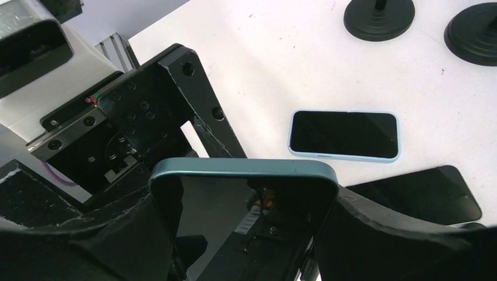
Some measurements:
How far apart, point to point, are the phone near (x=337, y=134) and the light blue case near (x=382, y=160)?
=> About 0.069m.
From the image, estimate how long the phone near (x=337, y=134) really is.
=> Somewhere around 0.152m.
